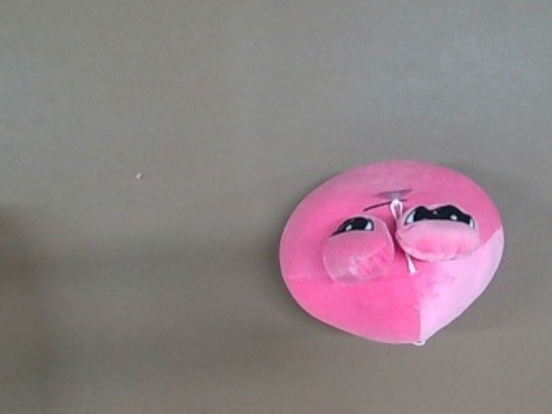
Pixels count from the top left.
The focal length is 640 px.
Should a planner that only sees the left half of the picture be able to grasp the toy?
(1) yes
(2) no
2
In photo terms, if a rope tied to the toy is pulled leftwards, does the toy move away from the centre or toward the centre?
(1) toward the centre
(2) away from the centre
1
